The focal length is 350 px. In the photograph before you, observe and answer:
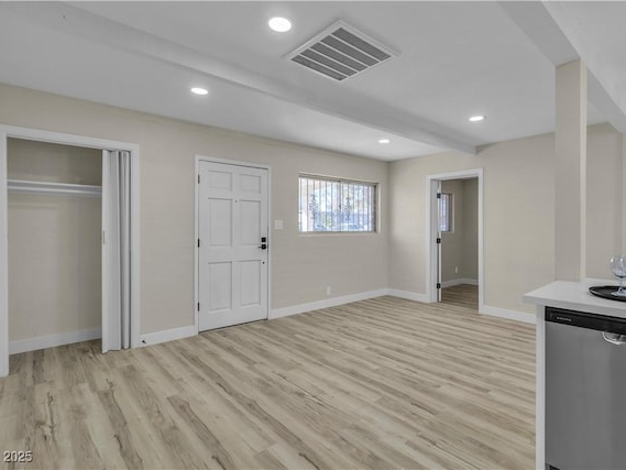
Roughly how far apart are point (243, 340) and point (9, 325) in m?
2.27

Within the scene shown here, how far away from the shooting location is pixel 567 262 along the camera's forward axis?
6.84 feet

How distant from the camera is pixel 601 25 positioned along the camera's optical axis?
2077 mm

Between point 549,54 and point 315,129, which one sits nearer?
point 549,54

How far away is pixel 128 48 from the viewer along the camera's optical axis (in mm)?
2171

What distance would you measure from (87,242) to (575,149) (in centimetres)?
457

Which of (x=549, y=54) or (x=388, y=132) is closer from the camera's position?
(x=549, y=54)

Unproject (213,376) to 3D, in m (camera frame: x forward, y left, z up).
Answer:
(2.95, 0.83, -1.19)

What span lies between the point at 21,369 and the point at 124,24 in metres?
2.99

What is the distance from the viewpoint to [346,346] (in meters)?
3.68

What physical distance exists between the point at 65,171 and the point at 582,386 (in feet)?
15.5

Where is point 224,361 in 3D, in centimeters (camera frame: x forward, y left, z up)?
(329, 82, -118)

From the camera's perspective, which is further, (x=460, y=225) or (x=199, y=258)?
(x=460, y=225)

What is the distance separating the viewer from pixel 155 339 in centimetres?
381

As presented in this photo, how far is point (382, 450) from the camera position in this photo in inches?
76.9

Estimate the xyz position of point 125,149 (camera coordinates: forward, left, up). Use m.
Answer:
(3.62, 1.91, 0.88)

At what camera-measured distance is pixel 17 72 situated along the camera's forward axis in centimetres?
280

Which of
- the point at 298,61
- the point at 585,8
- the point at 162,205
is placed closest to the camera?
the point at 585,8

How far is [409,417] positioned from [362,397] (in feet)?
1.27

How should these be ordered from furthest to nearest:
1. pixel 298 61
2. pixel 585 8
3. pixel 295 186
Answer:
pixel 295 186, pixel 298 61, pixel 585 8

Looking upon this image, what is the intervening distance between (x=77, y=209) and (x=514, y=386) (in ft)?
15.0

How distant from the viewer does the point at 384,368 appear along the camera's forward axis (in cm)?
308

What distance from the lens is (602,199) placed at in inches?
158
